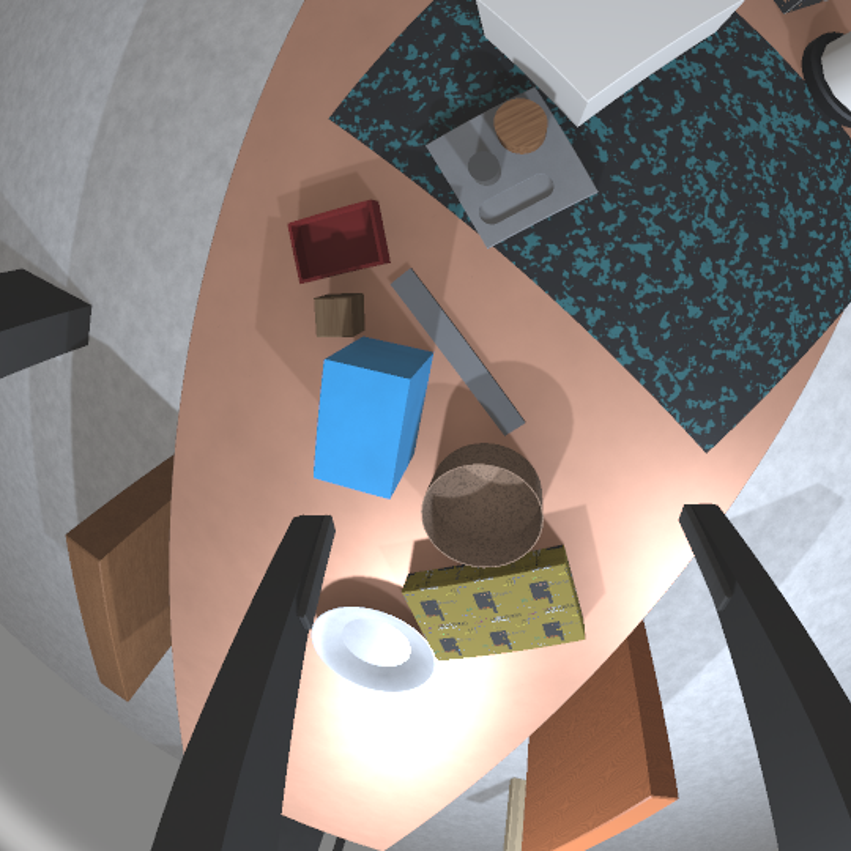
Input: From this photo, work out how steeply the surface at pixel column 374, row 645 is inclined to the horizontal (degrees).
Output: 0
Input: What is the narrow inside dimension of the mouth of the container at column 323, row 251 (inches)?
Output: 1.8
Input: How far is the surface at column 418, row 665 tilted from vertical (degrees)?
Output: 61
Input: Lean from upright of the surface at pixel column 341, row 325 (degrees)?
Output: 90
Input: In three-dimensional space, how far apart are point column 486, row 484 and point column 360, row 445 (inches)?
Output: 5.4
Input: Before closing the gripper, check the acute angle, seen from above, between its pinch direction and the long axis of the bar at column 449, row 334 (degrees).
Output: 54
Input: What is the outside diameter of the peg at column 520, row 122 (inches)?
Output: 1.5
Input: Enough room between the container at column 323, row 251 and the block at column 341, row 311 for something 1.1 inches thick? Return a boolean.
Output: False
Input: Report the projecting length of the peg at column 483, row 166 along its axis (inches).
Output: 1.0
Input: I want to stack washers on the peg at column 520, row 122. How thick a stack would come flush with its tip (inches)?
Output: 1.1
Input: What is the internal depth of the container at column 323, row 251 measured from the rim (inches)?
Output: 0.7
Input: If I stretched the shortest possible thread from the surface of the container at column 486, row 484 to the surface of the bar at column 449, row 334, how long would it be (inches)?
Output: 0.4
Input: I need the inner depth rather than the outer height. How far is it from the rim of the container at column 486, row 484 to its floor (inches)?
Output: 1.6
